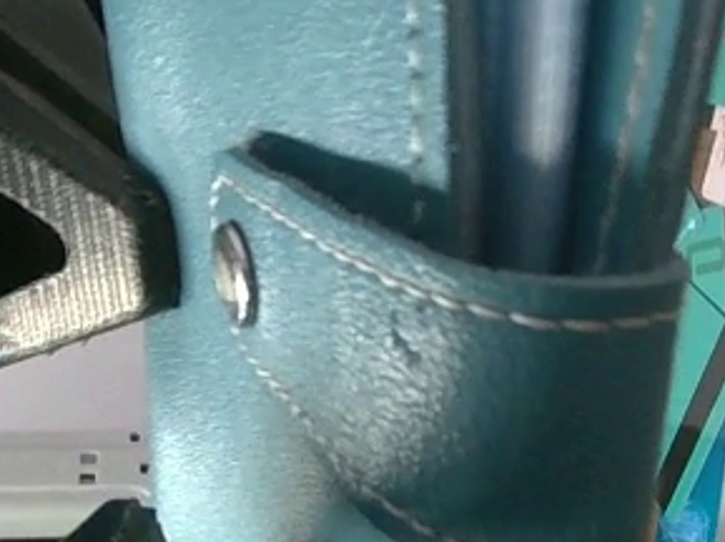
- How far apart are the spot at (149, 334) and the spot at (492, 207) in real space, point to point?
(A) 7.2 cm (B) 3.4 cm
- A
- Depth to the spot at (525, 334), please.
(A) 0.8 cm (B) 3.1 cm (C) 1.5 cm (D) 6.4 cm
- D
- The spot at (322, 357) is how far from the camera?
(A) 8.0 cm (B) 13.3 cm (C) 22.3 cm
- A
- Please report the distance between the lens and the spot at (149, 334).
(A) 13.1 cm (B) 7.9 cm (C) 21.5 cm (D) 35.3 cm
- A
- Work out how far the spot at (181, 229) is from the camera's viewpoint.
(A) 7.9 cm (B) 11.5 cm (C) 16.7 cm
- B
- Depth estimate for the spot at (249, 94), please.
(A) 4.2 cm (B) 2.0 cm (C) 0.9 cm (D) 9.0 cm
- D
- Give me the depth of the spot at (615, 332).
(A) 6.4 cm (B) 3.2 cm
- A
